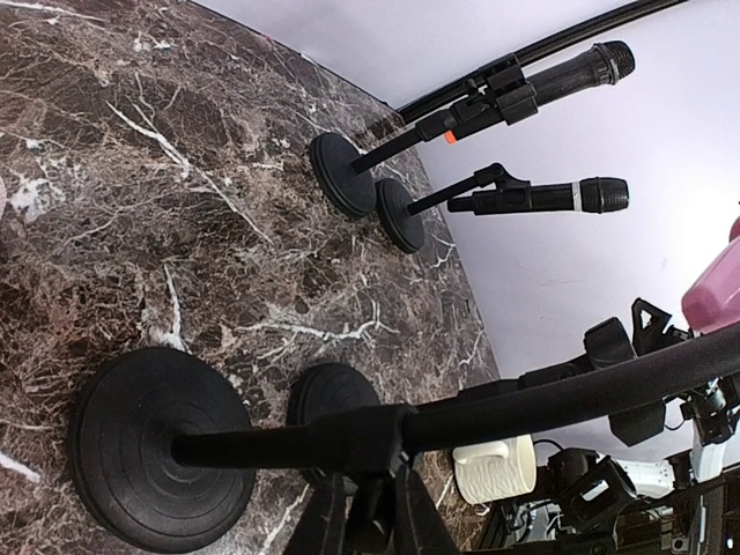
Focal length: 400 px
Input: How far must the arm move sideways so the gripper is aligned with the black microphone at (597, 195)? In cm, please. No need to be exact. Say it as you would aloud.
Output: twenty-seven centimetres to the right
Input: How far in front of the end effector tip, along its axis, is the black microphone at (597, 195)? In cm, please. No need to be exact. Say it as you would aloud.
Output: thirty-five centimetres
